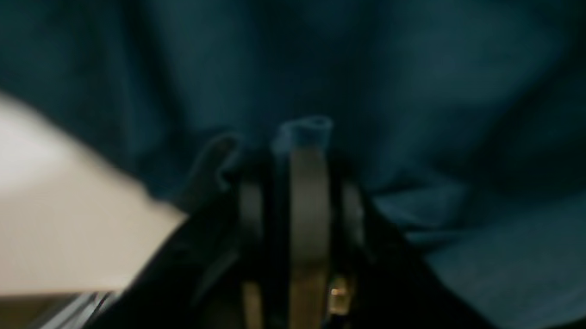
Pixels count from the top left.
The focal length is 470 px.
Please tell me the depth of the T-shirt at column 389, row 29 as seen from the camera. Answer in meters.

0.133

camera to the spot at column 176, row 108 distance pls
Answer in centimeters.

15.0

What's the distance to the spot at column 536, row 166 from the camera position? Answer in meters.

0.139

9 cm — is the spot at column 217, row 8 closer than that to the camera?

no

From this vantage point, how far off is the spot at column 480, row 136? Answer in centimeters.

13.8

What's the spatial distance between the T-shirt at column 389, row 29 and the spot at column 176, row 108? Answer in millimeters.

68

